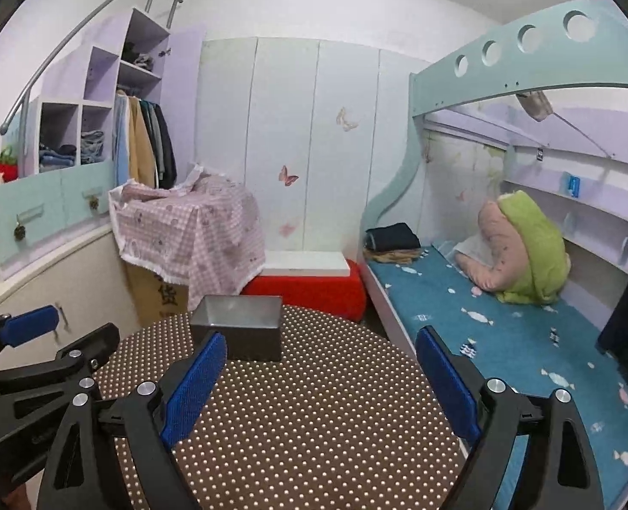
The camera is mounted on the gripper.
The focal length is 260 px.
### The tin at <238, 328> is how far from the camera, in centimeters? Roughly is fine.
Approximately 37 cm.

### Check whether the distance from the camera to the surface at <115, 241> is below 40 cm.
no

### Say the depth of the surface at <341, 220>. Measure in centimeters. Roughly is fine.
178 cm.

### Guess how far the surface at <271, 204> is from the lens. Measure in centimeters. Roughly is fine.
The depth is 171 cm.

### Of the surface at <166, 348> and the surface at <399, 464>, which is a longer way from the camera?
the surface at <166, 348>

### What's the distance to the surface at <92, 230> from the camera position, in centimeters? Roughly is fine.
Maybe 87 cm.

### What is the direct line distance between the tin at <238, 328> and the surface at <92, 230>, in centimeters? Roughly is fine.
Close to 104 cm.

